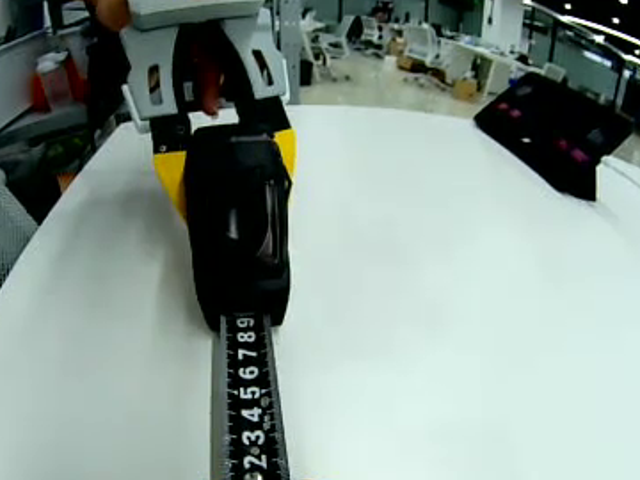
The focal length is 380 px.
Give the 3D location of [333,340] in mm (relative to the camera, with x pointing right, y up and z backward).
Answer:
(7, -48, -177)

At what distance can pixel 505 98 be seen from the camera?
50.7 centimetres

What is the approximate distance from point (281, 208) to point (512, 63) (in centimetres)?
459.9

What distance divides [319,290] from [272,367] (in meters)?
0.069

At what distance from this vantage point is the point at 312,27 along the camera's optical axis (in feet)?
10.668

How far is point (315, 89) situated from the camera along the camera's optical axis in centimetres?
302.3

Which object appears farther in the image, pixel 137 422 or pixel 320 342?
pixel 320 342

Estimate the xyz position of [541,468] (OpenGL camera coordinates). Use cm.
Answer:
(10.6, -9.5, -12.6)

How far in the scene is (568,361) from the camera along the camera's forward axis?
7.03 inches

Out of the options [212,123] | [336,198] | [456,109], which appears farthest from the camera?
[456,109]

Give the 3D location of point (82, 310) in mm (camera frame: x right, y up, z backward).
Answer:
(-129, -36, -174)

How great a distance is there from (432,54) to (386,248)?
4221 millimetres

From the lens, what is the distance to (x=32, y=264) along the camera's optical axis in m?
0.202

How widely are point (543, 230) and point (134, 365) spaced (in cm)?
33.0

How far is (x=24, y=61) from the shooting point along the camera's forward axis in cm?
76.5

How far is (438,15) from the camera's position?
4.677 m

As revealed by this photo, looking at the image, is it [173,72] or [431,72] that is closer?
[173,72]

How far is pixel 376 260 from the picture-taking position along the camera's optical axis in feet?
0.763

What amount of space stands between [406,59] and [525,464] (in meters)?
4.417

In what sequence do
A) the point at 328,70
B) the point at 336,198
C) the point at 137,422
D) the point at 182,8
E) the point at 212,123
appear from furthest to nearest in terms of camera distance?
the point at 328,70, the point at 212,123, the point at 336,198, the point at 182,8, the point at 137,422

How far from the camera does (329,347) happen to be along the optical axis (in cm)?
17.3

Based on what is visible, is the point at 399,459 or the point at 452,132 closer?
the point at 399,459

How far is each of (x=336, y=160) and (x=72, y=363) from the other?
280 millimetres
